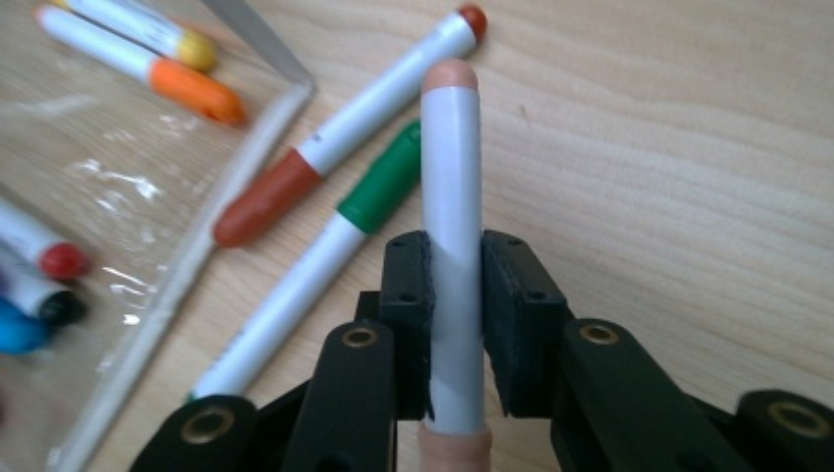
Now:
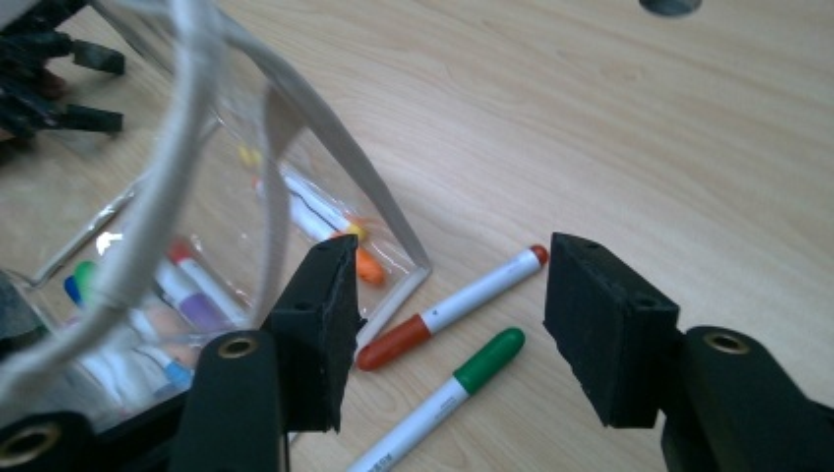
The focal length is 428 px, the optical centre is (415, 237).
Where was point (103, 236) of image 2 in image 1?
out of view
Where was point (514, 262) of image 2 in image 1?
[432, 37]
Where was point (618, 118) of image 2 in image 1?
out of view
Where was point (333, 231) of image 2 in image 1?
[155, 57]
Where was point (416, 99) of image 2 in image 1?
out of view
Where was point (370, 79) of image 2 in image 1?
out of view
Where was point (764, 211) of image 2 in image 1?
out of view
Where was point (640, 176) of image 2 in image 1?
out of view
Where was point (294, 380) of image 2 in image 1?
on the gripper
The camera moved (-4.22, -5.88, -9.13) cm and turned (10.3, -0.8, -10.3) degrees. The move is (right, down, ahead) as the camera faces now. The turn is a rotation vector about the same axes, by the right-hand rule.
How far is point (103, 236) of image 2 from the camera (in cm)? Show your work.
Same point in image 1: out of view, so can't triangulate
Depth ≈ 33.6 cm
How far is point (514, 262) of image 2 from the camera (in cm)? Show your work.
Same point in image 1: (432, 37)
Lens distortion: small
Without the rotation = (432, 37) rotated by (-10.3, 0.8, 10.3) degrees = (463, 130)
Disparity in y = 130 - 262 = -132 px
Pixels from centre = 130 - 237 = -107 px
Depth = (focal length * move down - pixels from centre * move ahead) / disparity = (428 * (-5.88) - (-107) * (-9.13)) / (-132) = (-2516.64 - 976.91) / (-132) = -3493.55 / (-132) = 26.5 cm
